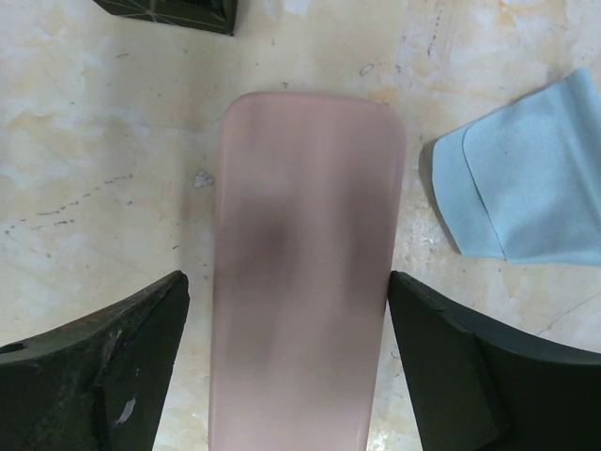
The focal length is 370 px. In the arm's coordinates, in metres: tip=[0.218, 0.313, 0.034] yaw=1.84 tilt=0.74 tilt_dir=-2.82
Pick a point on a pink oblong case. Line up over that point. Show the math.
Pink oblong case: pixel (300, 282)
Spot straight below the gripper: (291, 278)
Error right in the image ≈ 0.004 m
Error up in the image ≈ 0.000 m
Image right, in the arm's axes = (cos(yaw), sin(yaw)) = (cos(1.84), sin(1.84)) = (-0.266, 0.964)
Image up, in the arm's axes = (-sin(yaw), cos(yaw)) = (-0.964, -0.266)
Move = error right * image right + error up * image up = 0.004 * (-0.266, 0.964) + 0.000 * (-0.964, -0.266) = (-0.001, 0.004) m
Goal = tip + move = (0.218, 0.313) + (-0.001, 0.004) = (0.217, 0.317) m
Length of the move = sqrt((-0.001)^2 + 0.004^2) = 0.004 m
Lined up before the move (within 0.02 m)? 0.004 < 0.02, so yes
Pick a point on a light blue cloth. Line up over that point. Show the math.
Light blue cloth: pixel (526, 188)
Spot straight below the gripper: (291, 278)
Error right in the image ≈ 0.100 m
Error up in the image ≈ 0.038 m
Image right, in the arm's axes = (cos(yaw), sin(yaw)) = (cos(1.84), sin(1.84)) = (-0.266, 0.964)
Image up, in the arm's axes = (-sin(yaw), cos(yaw)) = (-0.964, -0.266)
Move = error right * image right + error up * image up = 0.100 * (-0.266, 0.964) + 0.038 * (-0.964, -0.266) = (-0.063, 0.086) m
Goal = tip + move = (0.218, 0.313) + (-0.063, 0.086) = (0.155, 0.399) m
Length of the move = sqrt((-0.063)^2 + 0.086^2) = 0.107 m
Lined up before the move (within 0.02 m)? 0.107 >= 0.02, so no
